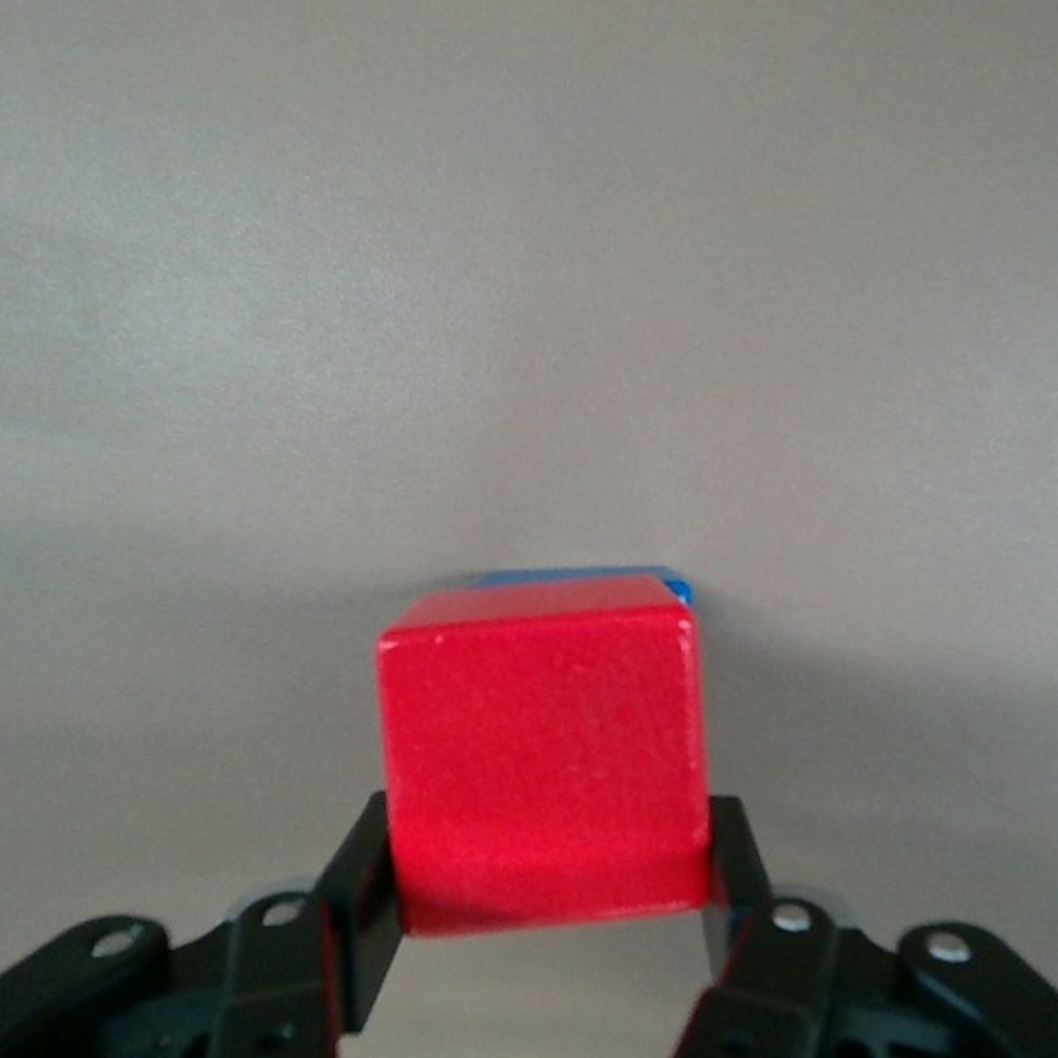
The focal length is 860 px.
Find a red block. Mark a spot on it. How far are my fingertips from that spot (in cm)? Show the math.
Where the fingertips would meet: pixel (564, 843), depth ~ 16.4 cm
Red block: pixel (538, 704), depth ~ 13.1 cm
Forward = object depth - fingertip depth = 13.1 - 16.4 = -3.3 cm
Right of the fingertips ~ -0.2 cm
Down from the fingertips ~ -3.3 cm
Total distance = sqrt(forward**2 + right**2 + down**2) = sqrt((-3.3)**2 + (-0.2)**2 + (-3.3)**2) = 4.7 cm
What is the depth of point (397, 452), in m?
0.223
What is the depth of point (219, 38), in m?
0.218
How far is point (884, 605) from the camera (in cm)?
22.9
